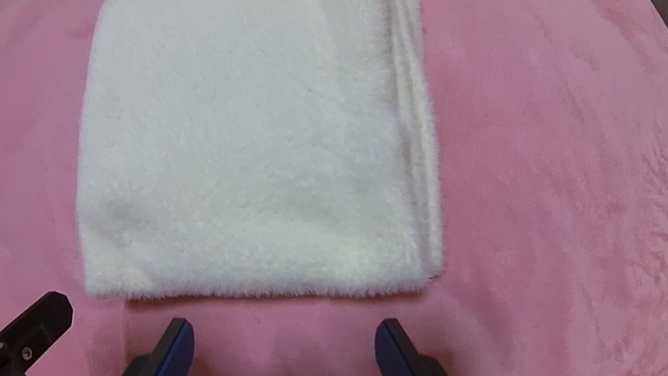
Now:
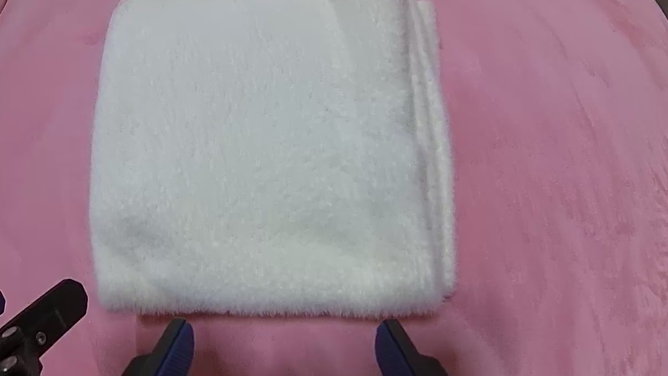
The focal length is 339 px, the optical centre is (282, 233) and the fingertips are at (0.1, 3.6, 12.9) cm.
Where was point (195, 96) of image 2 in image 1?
[180, 82]
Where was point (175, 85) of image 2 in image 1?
[161, 71]
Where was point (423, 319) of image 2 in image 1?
[411, 297]
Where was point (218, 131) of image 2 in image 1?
[203, 114]
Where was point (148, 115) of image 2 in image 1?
[134, 101]
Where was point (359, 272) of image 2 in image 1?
[344, 249]
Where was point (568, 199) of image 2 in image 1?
[556, 177]
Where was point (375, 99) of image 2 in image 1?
[357, 79]
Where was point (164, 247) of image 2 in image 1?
[149, 229]
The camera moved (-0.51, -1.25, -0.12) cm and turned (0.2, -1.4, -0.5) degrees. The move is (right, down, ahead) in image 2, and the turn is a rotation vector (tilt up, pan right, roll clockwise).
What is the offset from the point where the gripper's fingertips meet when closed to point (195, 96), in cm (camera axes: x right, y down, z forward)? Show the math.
Same point in image 1: (180, 82)
Lens distortion: too large to triangulate
Estimated depth ~ 23.0 cm
Right of the camera ~ -6.4 cm
Down from the camera ~ -10.1 cm
From the fingertips = (right, down, depth) - fingertips = (-6.4, -10.1, 23.0) - (0.1, 3.6, 12.9) = (-6.5, -13.7, 10.1) cm
Between the fingers? no
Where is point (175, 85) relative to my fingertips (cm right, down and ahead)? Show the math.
Same point in image 1: (161, 71)
Lens distortion: too large to triangulate
Estimated depth ~ 23.5 cm
Right of the camera ~ -8.3 cm
Down from the camera ~ -11.5 cm
From the fingertips = (right, down, depth) - fingertips = (-8.3, -11.5, 23.5) - (0.1, 3.6, 12.9) = (-8.4, -15.1, 10.6) cm
Between the fingers? no
